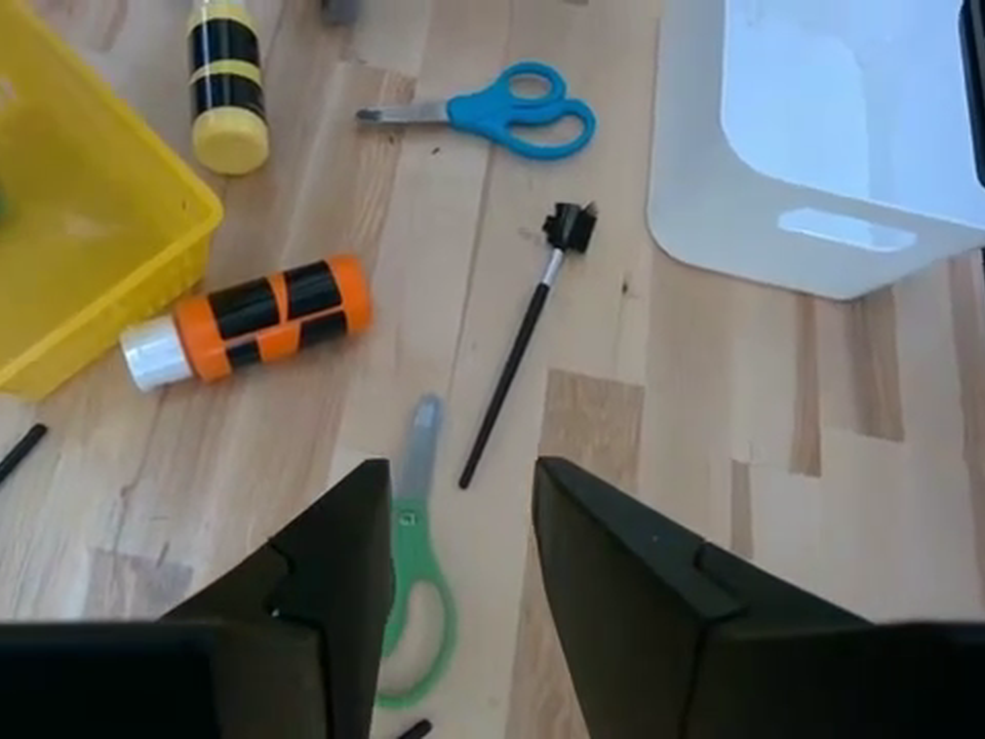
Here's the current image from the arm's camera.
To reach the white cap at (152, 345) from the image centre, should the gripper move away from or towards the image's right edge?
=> away from
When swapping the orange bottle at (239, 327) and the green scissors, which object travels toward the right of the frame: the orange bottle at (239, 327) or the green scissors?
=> the orange bottle
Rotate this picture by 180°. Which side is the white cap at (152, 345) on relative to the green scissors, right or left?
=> right
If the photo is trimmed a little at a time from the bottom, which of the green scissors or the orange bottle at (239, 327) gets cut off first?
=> the green scissors
